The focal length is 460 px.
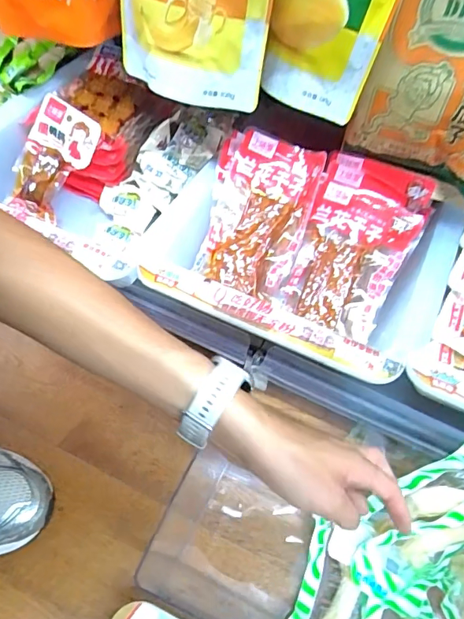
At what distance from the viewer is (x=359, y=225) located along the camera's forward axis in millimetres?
462

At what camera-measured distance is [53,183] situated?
518 mm

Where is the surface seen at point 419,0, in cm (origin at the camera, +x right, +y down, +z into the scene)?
(14.1, -23.1, 38.5)

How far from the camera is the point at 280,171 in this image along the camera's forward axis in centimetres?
46.1

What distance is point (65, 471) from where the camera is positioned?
1.553 ft

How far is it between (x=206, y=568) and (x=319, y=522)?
0.121 m

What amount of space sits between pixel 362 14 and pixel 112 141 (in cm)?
28.4

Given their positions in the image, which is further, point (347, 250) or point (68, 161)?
point (68, 161)

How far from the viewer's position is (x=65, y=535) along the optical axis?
43.4 centimetres

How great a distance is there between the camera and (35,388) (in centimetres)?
52.5

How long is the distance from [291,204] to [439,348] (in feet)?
0.635

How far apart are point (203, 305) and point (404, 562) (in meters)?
0.315

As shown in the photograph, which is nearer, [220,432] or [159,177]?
[220,432]

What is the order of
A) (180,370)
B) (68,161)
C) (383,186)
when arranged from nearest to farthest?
(180,370), (383,186), (68,161)

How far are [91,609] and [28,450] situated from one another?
7.07 inches

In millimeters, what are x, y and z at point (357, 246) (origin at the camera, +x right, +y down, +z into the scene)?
(120, -59, 459)

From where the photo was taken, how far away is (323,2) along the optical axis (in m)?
0.378

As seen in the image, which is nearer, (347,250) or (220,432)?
(220,432)

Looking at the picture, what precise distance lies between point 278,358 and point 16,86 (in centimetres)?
45.6

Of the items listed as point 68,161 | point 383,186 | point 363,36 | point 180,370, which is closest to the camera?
point 180,370

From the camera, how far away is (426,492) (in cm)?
38.8

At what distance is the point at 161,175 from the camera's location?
53.8 centimetres

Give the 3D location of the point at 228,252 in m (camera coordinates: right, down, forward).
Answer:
(-0.005, -0.053, 0.458)
